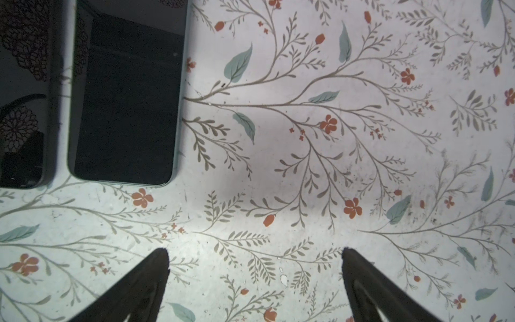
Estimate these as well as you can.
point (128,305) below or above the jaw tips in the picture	Below
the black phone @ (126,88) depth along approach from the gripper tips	7.3 cm
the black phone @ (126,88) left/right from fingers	Left 9.0 cm
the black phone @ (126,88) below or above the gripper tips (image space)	Above
